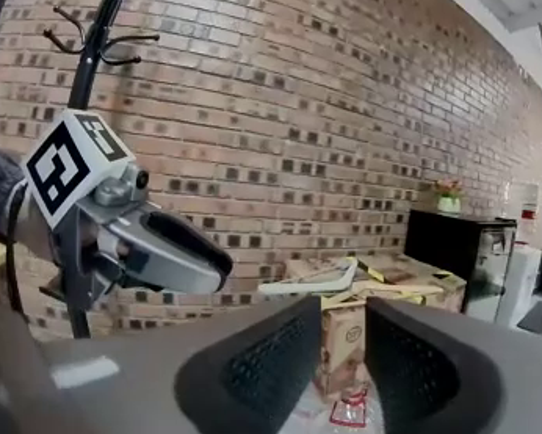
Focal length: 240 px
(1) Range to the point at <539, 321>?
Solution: 59.7 centimeters
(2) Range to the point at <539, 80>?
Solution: 112.7 centimeters
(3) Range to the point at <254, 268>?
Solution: 93.4 centimeters
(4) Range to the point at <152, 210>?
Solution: 23.8 centimeters
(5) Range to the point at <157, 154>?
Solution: 78.7 centimeters
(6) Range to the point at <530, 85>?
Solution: 110.0 centimeters
